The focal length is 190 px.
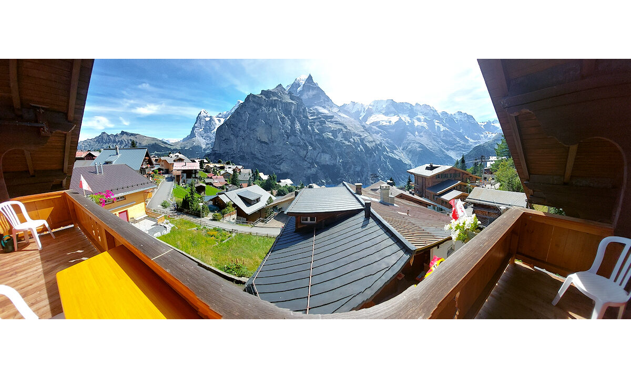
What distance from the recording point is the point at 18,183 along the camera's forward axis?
10.1 ft

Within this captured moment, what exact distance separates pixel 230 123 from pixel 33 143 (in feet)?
229

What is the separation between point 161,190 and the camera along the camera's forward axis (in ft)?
68.0

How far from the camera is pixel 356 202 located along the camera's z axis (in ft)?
17.4

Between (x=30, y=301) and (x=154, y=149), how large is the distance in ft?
324

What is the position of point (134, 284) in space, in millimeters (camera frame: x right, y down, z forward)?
(-1085, 575, 1113)

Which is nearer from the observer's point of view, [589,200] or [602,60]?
[602,60]

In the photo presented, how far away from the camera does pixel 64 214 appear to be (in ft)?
9.14

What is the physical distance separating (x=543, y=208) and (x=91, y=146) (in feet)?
408

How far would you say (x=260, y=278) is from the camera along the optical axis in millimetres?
3270

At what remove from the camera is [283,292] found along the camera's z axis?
2760mm

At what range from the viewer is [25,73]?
2027 millimetres

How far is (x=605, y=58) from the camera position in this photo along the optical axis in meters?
1.47

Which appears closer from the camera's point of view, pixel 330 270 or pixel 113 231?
pixel 113 231

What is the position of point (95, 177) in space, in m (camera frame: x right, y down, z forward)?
(-11.12, -0.60, 9.41)

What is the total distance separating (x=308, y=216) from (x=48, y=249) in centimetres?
391

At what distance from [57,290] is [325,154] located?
70118 mm

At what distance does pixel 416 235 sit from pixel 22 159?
6963mm

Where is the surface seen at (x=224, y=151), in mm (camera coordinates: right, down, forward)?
(-30732, -12665, 62625)

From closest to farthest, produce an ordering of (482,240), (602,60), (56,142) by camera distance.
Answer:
(482,240) < (602,60) < (56,142)

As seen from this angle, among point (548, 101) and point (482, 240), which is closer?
point (482, 240)

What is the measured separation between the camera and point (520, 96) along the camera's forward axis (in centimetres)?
175

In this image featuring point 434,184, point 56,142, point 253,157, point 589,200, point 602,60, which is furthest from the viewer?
point 253,157
